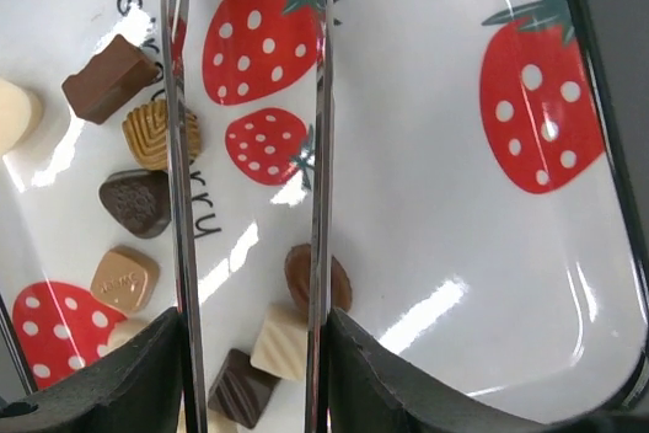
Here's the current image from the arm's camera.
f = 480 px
Query: sideways offset the white tray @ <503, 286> vs gripper
Result: Right by 10.2 cm
Query: pointing line of jaws within 2.4 cm of the chocolate @ <121, 70>
(Y/N)
Result: N
Query: How far forward must the end effector still travel before its fingertips draw level with the chocolate @ <121, 70>?
Result: Around 10.0 cm
Query: What forward advance puts the fingertips level with the white tray?
Result: Around 3.7 cm
